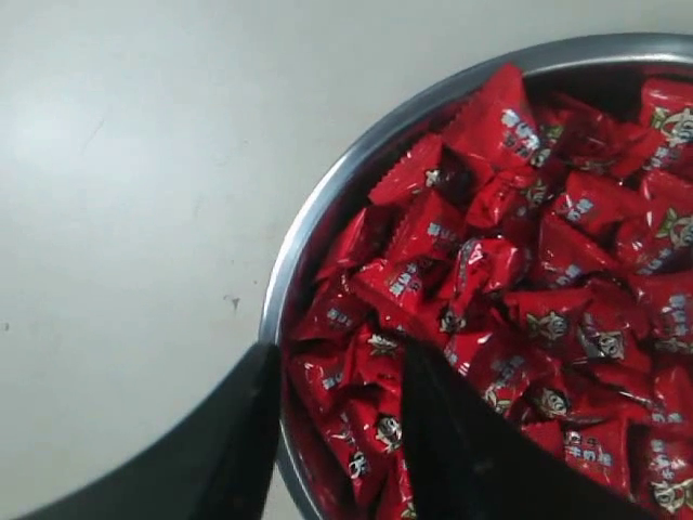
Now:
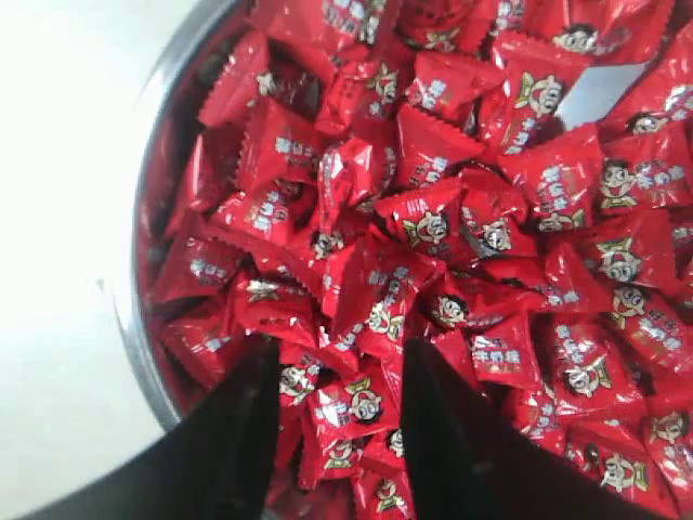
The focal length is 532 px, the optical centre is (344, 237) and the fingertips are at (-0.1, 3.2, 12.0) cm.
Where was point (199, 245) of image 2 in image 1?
[339, 296]
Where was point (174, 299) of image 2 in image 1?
[307, 339]
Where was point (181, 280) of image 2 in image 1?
[317, 323]
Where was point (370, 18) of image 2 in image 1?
[544, 149]
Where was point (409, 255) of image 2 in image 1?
[527, 346]
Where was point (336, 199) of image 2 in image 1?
[470, 284]
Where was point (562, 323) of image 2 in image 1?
[659, 438]
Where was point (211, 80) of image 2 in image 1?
[387, 168]
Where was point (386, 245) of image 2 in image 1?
[506, 333]
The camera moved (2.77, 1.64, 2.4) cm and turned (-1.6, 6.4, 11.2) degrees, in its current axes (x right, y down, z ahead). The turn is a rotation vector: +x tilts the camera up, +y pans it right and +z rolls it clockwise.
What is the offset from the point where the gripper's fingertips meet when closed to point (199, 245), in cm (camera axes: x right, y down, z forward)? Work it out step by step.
In image 1: (339, 296)
Lens distortion: small
Corrected for the turn = (339, 296) rotated by (1.6, -6.4, -11.2) degrees = (290, 287)
Parallax in x = 290 - 199 = 91 px
Pixels from centre = 290 - 344 = -54 px
Depth = (focal length * move right - pixels from centre * move ahead) / parallax = (532 * 2.77 - (-54) * 2.4) / 91 = (1473.64 - (-129.6)) / 91 = 1603.24 / 91 = 17.6 cm
Right of the camera = (x - centre x) * depth / focal length = (199 - 344) * 17.6 / 532 = -4.8 cm
Down from the camera = (y - centre y) * depth / focal length = (245 - 237) * 17.6 / 532 = 0.3 cm
Offset = (right, down, depth) - fingertips = (-4.8, 0.3, 17.6) - (-0.1, 3.2, 12.0) = (-4.7, -2.9, 5.6) cm
Would the fingertips close on that exact spot? no
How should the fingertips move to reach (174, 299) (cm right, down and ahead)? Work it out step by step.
In image 1: (307, 339)
Lens distortion: small
Corrected for the turn = (307, 339) rotated by (1.6, -6.4, -11.2) degrees = (267, 336)
Parallax in x = 267 - 174 = 93 px
Pixels from centre = 267 - 344 = -77 px
Depth = (focal length * move right - pixels from centre * move ahead) / parallax = (532 * 2.77 - (-77) * 2.4) / 93 = (1473.64 - (-184.8)) / 93 = 1658.44 / 93 = 17.8 cm
Right of the camera = (x - centre x) * depth / focal length = (174 - 344) * 17.8 / 532 = -5.7 cm
Down from the camera = (y - centre y) * depth / focal length = (299 - 237) * 17.8 / 532 = 2.1 cm
Offset = (right, down, depth) - fingertips = (-5.7, 2.1, 17.8) - (-0.1, 3.2, 12.0) = (-5.6, -1.1, 5.8) cm
Would the fingertips close on that exact spot? no
